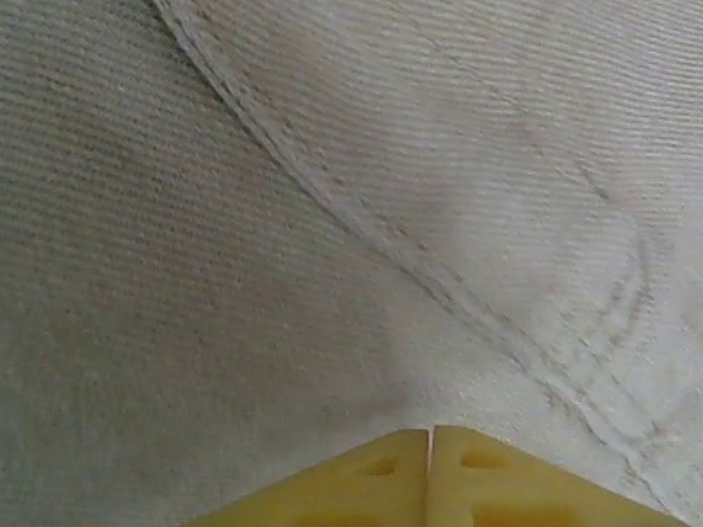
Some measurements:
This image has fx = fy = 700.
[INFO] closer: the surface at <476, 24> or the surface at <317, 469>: the surface at <317, 469>
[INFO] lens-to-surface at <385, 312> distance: 11.8 centimetres
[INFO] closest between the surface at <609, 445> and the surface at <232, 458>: the surface at <232, 458>
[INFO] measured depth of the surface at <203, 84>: 10.1 centimetres
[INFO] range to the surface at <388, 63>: 11.2 centimetres
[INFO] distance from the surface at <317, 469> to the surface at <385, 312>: 4.0 centimetres
